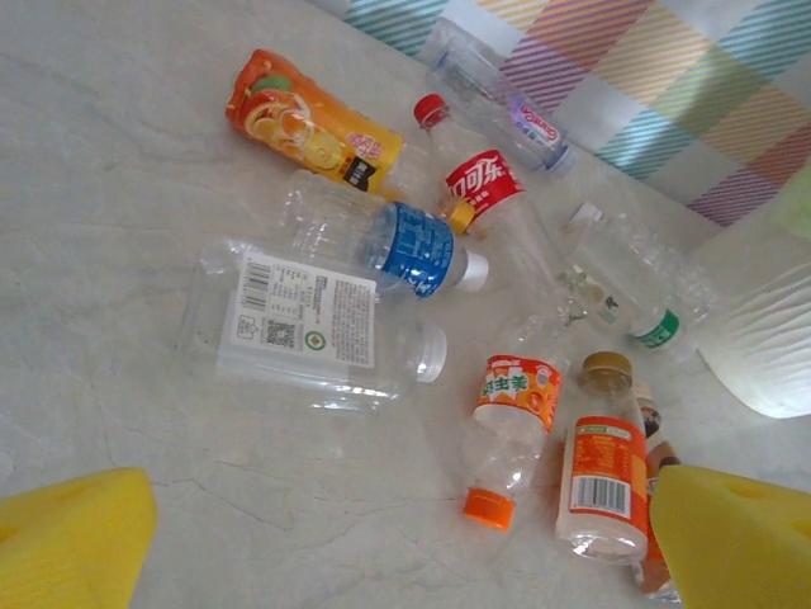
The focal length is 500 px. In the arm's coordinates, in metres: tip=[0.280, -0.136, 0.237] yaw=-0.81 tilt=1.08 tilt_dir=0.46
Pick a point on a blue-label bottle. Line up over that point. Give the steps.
Blue-label bottle: pixel (411, 248)
Where the gripper would land: (201, 566)
Offset right in the image ≈ 0.090 m
Offset up in the image ≈ 0.192 m
Image right, in the arm's axes = (cos(yaw), sin(yaw)) = (cos(-0.81), sin(-0.81)) = (0.689, -0.724)
Image up, in the arm's axes = (-sin(yaw), cos(yaw)) = (0.724, 0.689)
Move = offset right × image right + offset up × image up = 0.090 × (0.689, -0.724) + 0.192 × (0.724, 0.689) = (0.201, 0.067) m
Target = tip + move = (0.280, -0.136) + (0.201, 0.067) = (0.481, -0.069) m
Distance to move = √(0.201² + 0.067²) = 0.212 m
Already lined up (within 0.02 m)? 0.212 ≥ 0.02, so no
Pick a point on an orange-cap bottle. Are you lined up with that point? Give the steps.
Orange-cap bottle: pixel (506, 424)
Where the gripper would land: (201, 566)
Offset right in the image ≈ 0.168 m
Offset up in the image ≈ 0.085 m
Image right, in the arm's axes = (cos(yaw), sin(yaw)) = (cos(-0.81), sin(-0.81)) = (0.689, -0.724)
Image up, in the arm's axes = (-sin(yaw), cos(yaw)) = (0.724, 0.689)
Move = offset right × image right + offset up × image up = 0.168 × (0.689, -0.724) + 0.085 × (0.724, 0.689) = (0.177, -0.063) m
Target = tip + move = (0.280, -0.136) + (0.177, -0.063) = (0.457, -0.199) m
Distance to move = √(0.177² + (-0.063)²) = 0.188 m
Lined up (within 0.02 m)? 0.188 ≥ 0.02, so no
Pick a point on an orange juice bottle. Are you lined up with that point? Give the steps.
Orange juice bottle: pixel (311, 119)
Where the gripper would land: (201, 566)
Offset right in the image ≈ 0.011 m
Offset up in the image ≈ 0.281 m
Image right, in the arm's axes = (cos(yaw), sin(yaw)) = (cos(-0.81), sin(-0.81)) = (0.689, -0.724)
Image up, in the arm's axes = (-sin(yaw), cos(yaw)) = (0.724, 0.689)
Move = offset right × image right + offset up × image up = 0.011 × (0.689, -0.724) + 0.281 × (0.724, 0.689) = (0.211, 0.186) m
Target = tip + move = (0.280, -0.136) + (0.211, 0.186) = (0.491, 0.050) m
Distance to move = √(0.211² + 0.186²) = 0.281 m
Lined up (within 0.02 m)? 0.281 ≥ 0.02, so no
